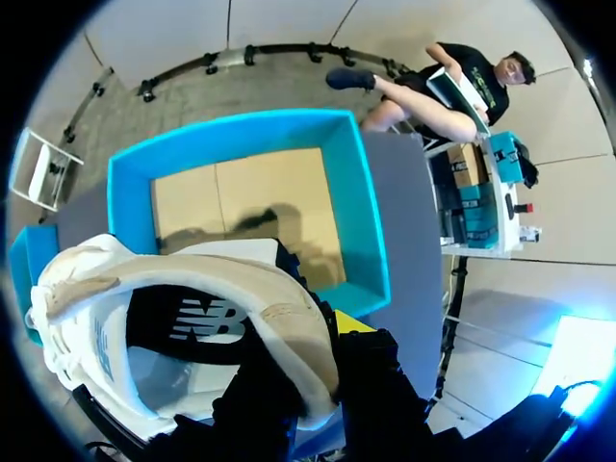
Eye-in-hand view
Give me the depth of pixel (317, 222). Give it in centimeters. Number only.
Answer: 39.0
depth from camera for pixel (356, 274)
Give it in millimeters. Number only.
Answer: 366
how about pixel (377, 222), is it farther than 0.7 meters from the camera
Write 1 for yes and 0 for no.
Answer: 0
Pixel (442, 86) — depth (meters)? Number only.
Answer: 0.661
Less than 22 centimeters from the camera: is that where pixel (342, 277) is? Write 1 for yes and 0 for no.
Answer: 0
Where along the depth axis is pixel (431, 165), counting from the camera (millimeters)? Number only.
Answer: 1304
